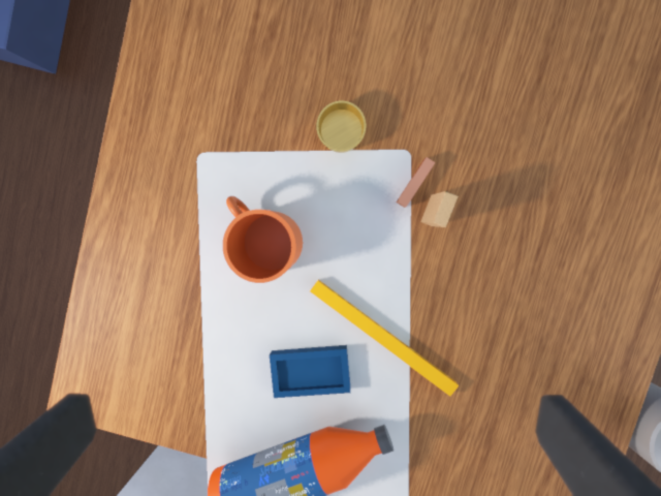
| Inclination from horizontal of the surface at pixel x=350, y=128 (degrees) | 0° |
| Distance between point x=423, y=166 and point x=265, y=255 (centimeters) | 21.6 cm |
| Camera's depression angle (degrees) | 85° |
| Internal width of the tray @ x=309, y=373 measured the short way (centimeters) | 3.9 cm |
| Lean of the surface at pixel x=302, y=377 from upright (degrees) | 90° |
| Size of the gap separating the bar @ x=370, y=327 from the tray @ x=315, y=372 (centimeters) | 2.8 cm |
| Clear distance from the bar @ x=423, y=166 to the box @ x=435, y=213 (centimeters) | 1.9 cm |
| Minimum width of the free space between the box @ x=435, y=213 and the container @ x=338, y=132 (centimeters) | 10.4 cm |
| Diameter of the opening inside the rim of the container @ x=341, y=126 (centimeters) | 5.2 cm |
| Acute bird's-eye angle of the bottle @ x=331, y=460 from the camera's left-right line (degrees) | 22° |
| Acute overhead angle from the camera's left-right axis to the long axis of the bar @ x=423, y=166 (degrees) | 58° |
